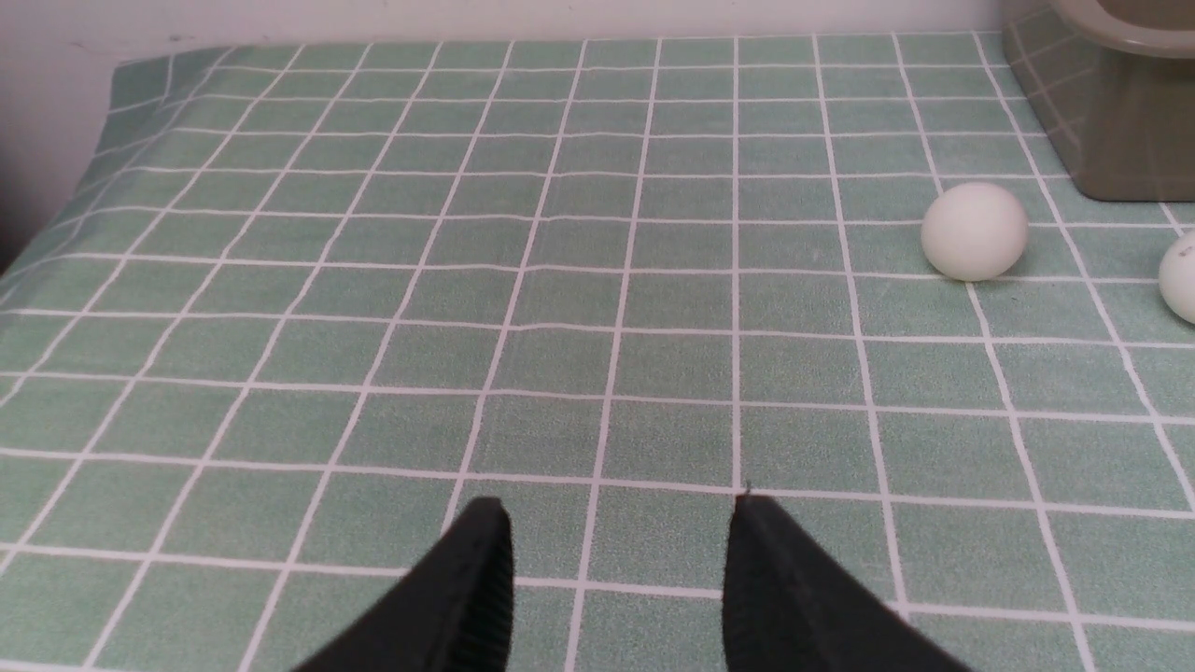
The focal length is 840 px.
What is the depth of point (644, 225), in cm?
40.4
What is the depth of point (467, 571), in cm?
9.1
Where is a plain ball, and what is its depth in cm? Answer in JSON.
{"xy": [977, 220], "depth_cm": 33.9}
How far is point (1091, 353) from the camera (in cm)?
32.6
